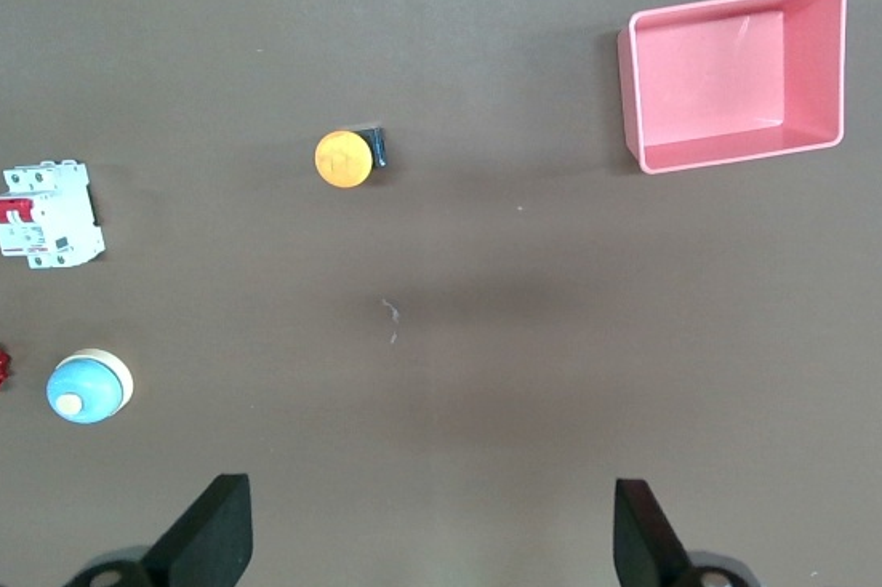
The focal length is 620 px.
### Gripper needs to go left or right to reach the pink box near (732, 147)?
right

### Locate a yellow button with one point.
(344, 154)

